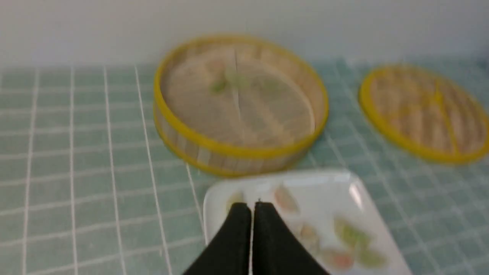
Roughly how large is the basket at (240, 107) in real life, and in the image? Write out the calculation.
Actual size ≈ 25.4 cm
Edge pixels: (154, 103), (327, 108)
Size in the image = √((327 - 154)² + (108 - 103)²) = 173 px
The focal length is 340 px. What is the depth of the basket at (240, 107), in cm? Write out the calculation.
Distance = focal length × actual size / size in the image = 340 × 25.4 / 173 = 49.9 cm
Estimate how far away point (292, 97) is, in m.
0.565
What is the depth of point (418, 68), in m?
0.724
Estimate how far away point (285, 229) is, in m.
0.094
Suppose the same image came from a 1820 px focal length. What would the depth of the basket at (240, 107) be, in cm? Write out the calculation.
Distance = focal length × actual size / size in the image = 1820 × 25.4 / 173 = 267.2 cm
